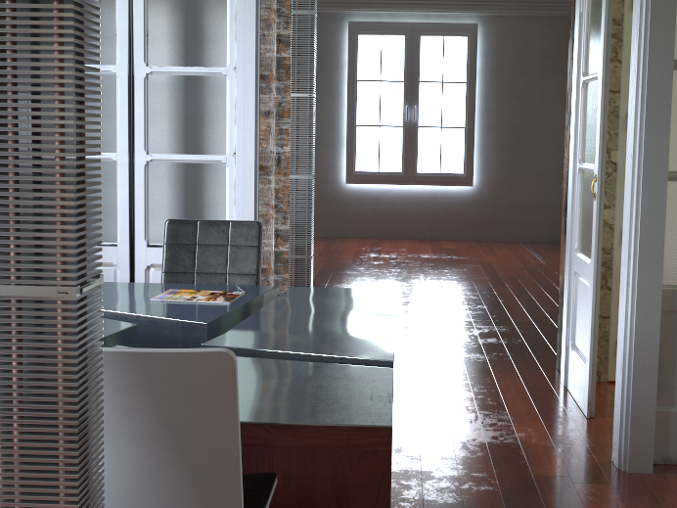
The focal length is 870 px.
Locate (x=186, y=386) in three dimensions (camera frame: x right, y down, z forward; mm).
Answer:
(-271, 235, 1574)

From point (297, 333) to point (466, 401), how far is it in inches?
67.8

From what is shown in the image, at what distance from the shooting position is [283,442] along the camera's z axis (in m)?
1.97

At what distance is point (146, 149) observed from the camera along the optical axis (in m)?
4.33

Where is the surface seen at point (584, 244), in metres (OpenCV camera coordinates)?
(1.21, -0.05, 4.21)

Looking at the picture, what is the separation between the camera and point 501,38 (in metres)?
10.5

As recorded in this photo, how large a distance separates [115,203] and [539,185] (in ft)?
23.0

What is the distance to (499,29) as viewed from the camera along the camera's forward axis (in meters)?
10.4

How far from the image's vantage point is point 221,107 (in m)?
4.62

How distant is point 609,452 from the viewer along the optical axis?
11.9ft

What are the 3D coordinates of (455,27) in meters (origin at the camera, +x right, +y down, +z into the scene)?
(1.42, -2.74, 10.35)

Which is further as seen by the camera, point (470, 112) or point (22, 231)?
point (470, 112)

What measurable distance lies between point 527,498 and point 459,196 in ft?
25.6

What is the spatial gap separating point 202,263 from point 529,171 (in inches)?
298

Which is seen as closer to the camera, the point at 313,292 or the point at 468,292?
the point at 313,292

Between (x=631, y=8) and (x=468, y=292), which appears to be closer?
(x=631, y=8)

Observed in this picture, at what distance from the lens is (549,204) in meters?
10.7

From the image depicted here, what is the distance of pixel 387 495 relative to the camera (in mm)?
2407

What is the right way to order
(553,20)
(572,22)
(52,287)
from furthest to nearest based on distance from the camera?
1. (553,20)
2. (572,22)
3. (52,287)

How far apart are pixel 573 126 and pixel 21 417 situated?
3682 millimetres

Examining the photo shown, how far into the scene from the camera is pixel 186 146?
4667 mm

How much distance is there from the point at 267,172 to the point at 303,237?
0.37 metres

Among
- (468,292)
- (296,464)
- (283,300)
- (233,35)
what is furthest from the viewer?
(468,292)
